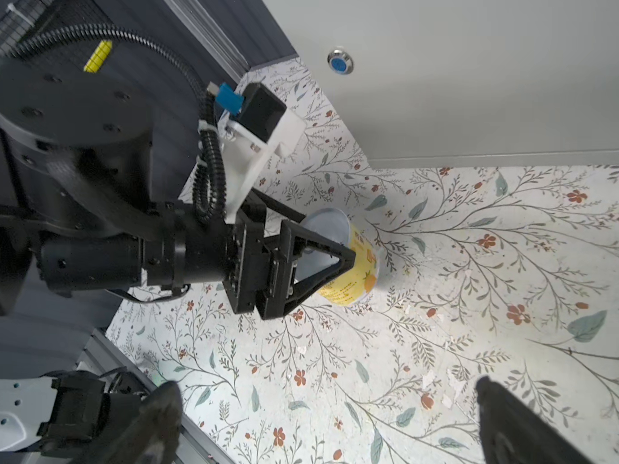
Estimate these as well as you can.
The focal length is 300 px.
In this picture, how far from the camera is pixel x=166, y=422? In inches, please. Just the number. 3.5
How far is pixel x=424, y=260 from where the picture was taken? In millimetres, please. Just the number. 345
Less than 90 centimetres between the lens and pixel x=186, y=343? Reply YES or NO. YES
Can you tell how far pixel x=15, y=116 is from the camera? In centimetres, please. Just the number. 13.1
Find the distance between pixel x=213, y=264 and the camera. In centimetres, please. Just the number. 22.1
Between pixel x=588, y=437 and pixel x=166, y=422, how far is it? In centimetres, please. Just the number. 29.5
